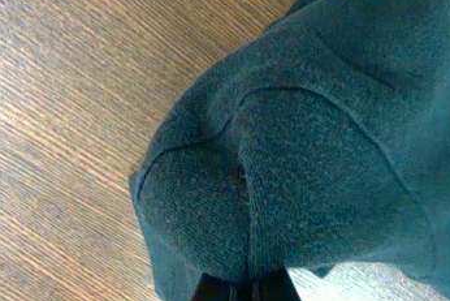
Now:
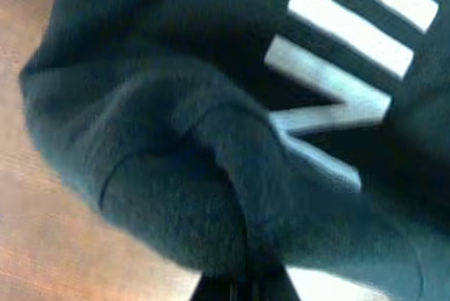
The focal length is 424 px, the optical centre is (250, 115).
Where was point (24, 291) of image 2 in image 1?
[62, 297]
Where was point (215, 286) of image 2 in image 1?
on the gripper
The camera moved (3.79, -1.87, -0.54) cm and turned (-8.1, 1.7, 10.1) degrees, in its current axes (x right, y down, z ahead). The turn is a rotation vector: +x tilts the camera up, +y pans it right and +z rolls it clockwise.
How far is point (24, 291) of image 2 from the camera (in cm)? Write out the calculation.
Match in image 1: (62, 297)
Lens distortion: small
Corrected for the turn = (62, 297) rotated by (8.1, -1.7, -10.1) degrees = (86, 261)
Shift in x = 86 − 24 = 62 px
Pixels from centre = 86 − 250 = -164 px
Depth = (focal length × move right − pixels from centre × move ahead) / shift = (424 × 3.79 − (-164) × (-0.54)) / 62 = (1606.96 − 88.56) / 62 = 1518.4 / 62 = 24.5 cm
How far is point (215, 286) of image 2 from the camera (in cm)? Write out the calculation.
Match in image 1: it moves with the camera, so can't triangulate
Depth by eye ≈ 7.2 cm
